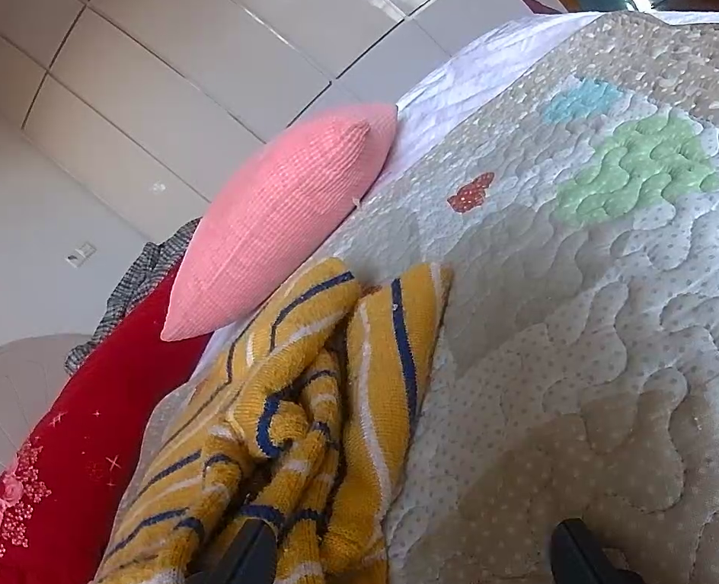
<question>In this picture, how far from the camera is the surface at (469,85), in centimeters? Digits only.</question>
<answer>68.5</answer>
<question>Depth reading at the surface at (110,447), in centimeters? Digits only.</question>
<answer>63.3</answer>
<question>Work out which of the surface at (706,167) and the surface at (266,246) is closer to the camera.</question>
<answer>surface at (706,167)</answer>
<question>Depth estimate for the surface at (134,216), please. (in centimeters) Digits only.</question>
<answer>241.0</answer>
